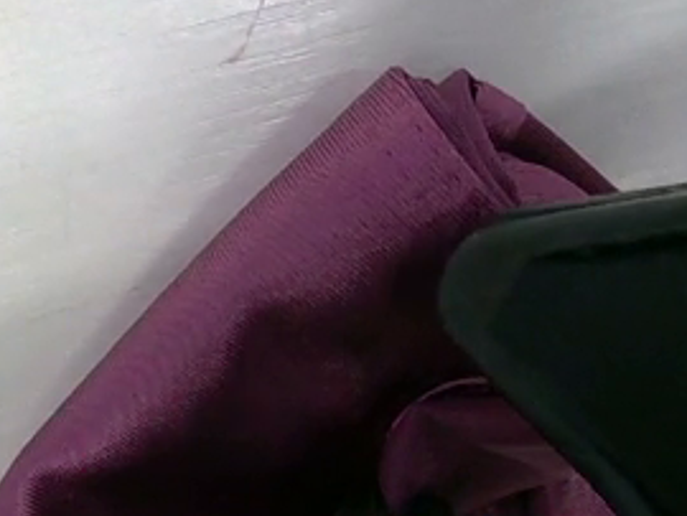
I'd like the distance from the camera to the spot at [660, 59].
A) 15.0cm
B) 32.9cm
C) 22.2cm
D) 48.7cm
A
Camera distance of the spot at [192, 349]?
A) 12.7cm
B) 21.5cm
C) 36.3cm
A
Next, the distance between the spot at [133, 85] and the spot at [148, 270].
2.4cm
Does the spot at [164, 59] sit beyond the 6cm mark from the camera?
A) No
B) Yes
B
